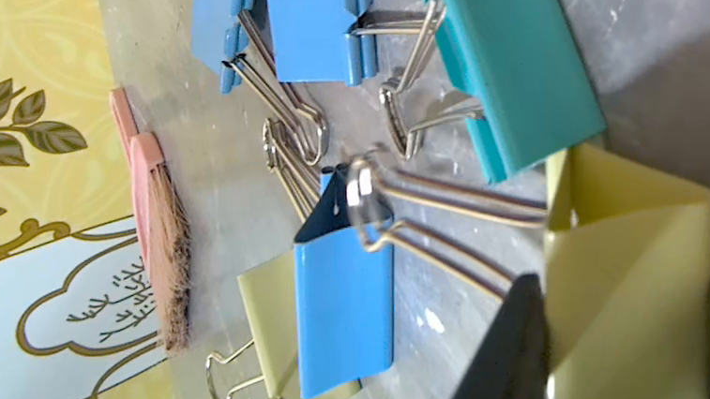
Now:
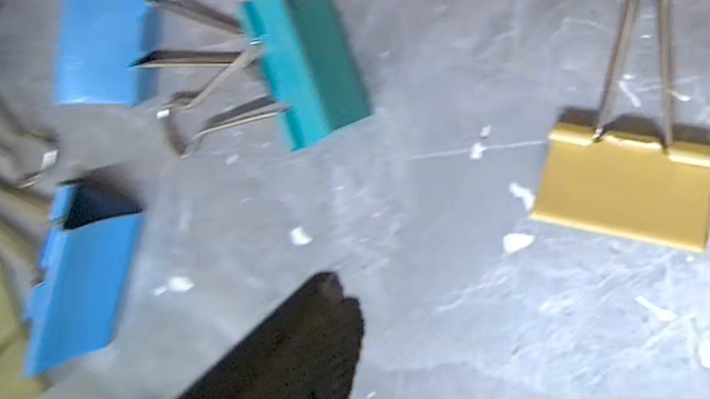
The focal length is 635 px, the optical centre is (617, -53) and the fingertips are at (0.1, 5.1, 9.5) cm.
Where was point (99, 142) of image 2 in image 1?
[352, 122]
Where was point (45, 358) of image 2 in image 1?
[315, 384]
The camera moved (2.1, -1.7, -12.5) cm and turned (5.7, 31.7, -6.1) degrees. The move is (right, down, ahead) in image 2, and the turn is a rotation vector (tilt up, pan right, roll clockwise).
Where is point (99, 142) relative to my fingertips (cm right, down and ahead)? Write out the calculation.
In image 1: (352, 122)
Lens distortion: small
With the camera's turn undone = (352, 122) rotated by (-5.7, -31.7, 6.1) degrees = (-344, 251)
Shift in x = -344 - 99 = -443 px
Pixels from centre = -344 - 617 = -961 px
Depth = (focal length * move right - pixels from centre * move ahead) / shift = (635 * 2.1 - (-961) * (-12.5)) / (-443) = (1333.5 - 12012.5) / (-443) = -10679 / (-443) = 24.1 cm
Right of the camera ≈ -19.8 cm
Down from the camera ≈ 7.0 cm
From the fingertips = (right, down, depth) - fingertips = (-19.8, 7.0, 24.1) - (0.1, 5.1, 9.5) = (-19.9, 1.9, 14.6) cm
Between the fingers? no
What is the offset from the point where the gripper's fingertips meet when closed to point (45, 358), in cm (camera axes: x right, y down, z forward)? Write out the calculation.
In image 1: (315, 384)
Lens distortion: small
With the camera's turn undone = (315, 384) rotated by (-5.7, -31.7, 6.1) degrees = (-593, 792)
Shift in x = -593 - 45 = -638 px
Pixels from centre = -593 - 617 = -1210 px
Depth = (focal length * move right - pixels from centre * move ahead) / shift = (635 * 2.1 - (-1210) * (-12.5)) / (-638) = (1333.5 - 15125) / (-638) = -13791.5 / (-638) = 21.6 cm
Right of the camera ≈ -19.6 cm
Down from the camera ≈ 13.1 cm
From the fingertips = (right, down, depth) - fingertips = (-19.6, 13.1, 21.6) - (0.1, 5.1, 9.5) = (-19.7, 8.0, 12.1) cm
Between the fingers? no
